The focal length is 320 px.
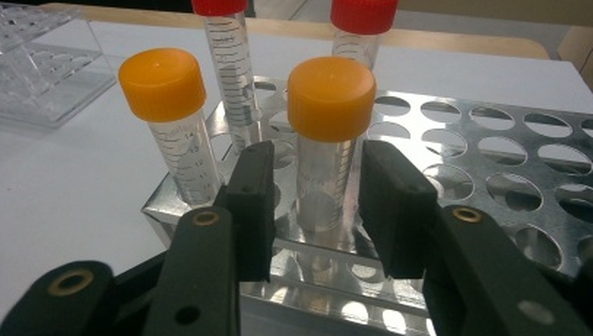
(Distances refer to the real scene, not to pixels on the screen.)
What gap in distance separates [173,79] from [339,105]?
0.043 metres

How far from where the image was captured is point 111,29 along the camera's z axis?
426mm

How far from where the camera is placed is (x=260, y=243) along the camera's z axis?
7.5 cm

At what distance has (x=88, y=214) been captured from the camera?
0.209 m

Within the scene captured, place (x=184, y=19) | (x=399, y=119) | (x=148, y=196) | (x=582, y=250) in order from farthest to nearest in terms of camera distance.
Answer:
(x=184, y=19) → (x=148, y=196) → (x=399, y=119) → (x=582, y=250)

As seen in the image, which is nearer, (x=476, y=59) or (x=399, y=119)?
(x=399, y=119)

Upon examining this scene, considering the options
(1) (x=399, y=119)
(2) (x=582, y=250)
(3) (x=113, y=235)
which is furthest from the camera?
(3) (x=113, y=235)

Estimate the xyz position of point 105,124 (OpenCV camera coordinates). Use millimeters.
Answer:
(-168, -38, 278)

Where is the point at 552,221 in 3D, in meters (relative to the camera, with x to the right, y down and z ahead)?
(0.086, 0.018, 0.107)

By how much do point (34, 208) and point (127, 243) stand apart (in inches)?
3.19

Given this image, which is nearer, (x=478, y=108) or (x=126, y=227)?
(x=478, y=108)

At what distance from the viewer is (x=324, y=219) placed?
0.305 feet

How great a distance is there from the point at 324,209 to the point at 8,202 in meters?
0.246

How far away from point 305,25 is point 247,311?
0.413 metres

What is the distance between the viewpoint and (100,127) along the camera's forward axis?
10.82 inches

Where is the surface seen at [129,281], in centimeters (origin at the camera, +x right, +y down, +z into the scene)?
(-3.4, 2.3, 6.4)

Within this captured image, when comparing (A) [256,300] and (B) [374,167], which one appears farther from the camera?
(A) [256,300]

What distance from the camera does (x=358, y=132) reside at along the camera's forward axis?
0.222 feet

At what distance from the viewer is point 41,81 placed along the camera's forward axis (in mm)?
263

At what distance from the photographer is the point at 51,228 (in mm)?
202

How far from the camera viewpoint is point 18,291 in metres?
0.173

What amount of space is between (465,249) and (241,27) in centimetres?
11.2

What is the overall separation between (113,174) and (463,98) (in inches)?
11.83
